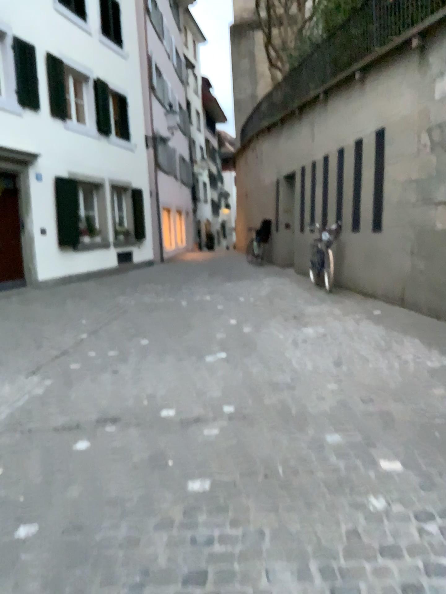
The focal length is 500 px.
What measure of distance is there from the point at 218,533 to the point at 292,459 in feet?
2.38

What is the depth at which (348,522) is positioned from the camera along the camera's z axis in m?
2.10

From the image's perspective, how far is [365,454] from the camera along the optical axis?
8.76 feet

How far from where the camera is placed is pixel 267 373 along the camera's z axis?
4254mm

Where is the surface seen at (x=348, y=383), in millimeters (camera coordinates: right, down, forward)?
(967, 707, 3828)

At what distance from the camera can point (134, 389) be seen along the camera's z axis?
13.5 feet

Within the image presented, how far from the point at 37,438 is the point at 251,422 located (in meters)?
1.41

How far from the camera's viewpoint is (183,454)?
2.87 metres

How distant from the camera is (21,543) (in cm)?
216

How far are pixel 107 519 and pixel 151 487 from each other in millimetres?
311

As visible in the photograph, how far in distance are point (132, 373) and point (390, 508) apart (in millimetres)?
2860

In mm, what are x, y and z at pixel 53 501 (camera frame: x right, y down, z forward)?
(-834, 1043, 2475)

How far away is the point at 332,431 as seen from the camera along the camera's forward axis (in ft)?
9.84

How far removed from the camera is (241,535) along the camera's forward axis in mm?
2068

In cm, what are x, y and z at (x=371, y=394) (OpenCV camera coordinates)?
(106, 74, 355)

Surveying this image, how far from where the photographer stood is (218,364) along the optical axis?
4.65 m

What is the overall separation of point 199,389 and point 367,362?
1473 mm
